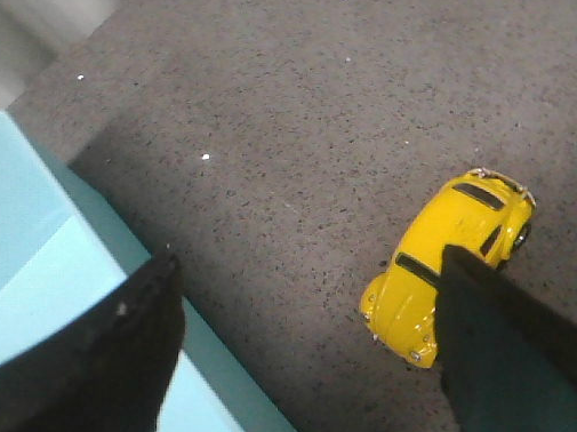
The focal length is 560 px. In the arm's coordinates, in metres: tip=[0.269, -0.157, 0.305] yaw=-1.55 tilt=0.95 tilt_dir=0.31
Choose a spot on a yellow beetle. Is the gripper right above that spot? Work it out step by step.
Yellow beetle: at (481, 212)
Going straight down, the gripper lands at: (434, 422)
Error right in the image ≈ 0.037 m
Error up in the image ≈ 0.089 m
Image right, in the arm's axes = (cos(yaw), sin(yaw)) = (cos(-1.55), sin(-1.55)) = (0.021, -1.000)
Image up, in the arm's axes = (-sin(yaw), cos(yaw)) = (1.000, 0.021)
Move = error right × image right + error up × image up = 0.037 × (0.021, -1.000) + 0.089 × (1.000, 0.021) = (0.090, -0.035) m
Goal = tip + move = (0.269, -0.157) + (0.090, -0.035) = (0.359, -0.192) m
Length of the move = √(0.090² + (-0.035)²) = 0.097 m
Lined up (within 0.02 m)? 0.097 ≥ 0.02, so no
